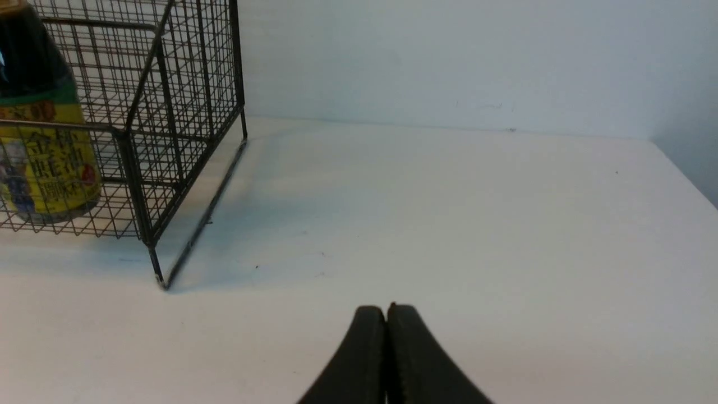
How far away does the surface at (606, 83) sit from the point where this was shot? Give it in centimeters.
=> 56.7 cm, roughly.
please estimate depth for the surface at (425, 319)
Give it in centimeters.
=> The camera is 34.8 cm from the surface at (425, 319).
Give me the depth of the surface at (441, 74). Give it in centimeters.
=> Depth: 56.5 cm.
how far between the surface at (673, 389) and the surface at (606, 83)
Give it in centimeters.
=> 36.6 cm
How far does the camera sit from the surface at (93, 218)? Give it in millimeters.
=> Approximately 422 mm.
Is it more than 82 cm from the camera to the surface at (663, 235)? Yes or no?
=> No.
